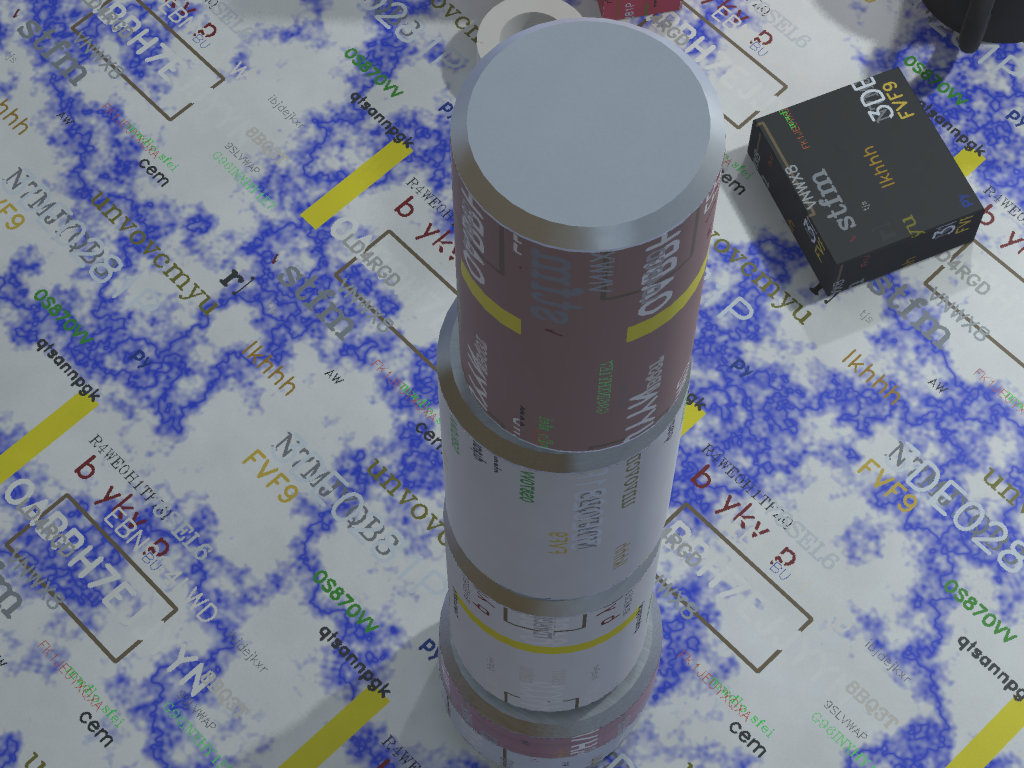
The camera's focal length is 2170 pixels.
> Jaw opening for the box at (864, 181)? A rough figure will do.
Maybe 3 inches.
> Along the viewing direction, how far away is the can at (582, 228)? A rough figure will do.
Its depth is about 20 inches.
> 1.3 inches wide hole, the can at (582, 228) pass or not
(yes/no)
no
